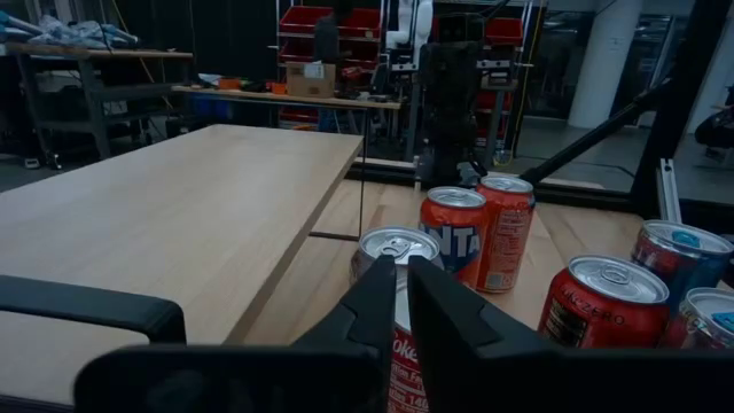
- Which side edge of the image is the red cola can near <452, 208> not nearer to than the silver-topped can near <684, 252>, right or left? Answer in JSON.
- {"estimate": "right"}
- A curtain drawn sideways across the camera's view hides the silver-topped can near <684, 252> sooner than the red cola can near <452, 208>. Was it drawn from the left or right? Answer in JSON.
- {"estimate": "right"}
